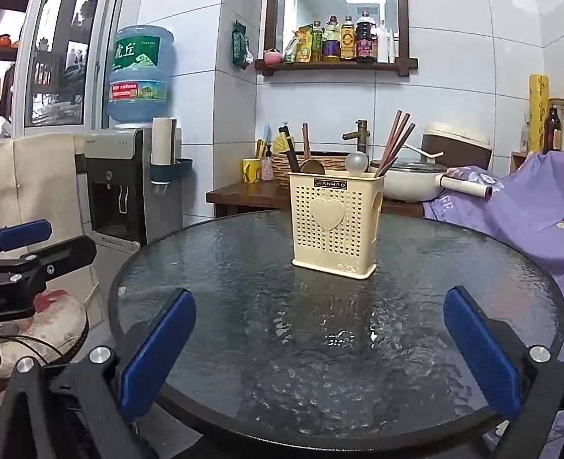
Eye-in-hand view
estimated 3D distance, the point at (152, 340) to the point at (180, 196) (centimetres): 127.1
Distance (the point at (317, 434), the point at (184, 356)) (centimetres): 16.0
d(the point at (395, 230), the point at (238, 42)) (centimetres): 102.3
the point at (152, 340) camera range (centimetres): 8.7
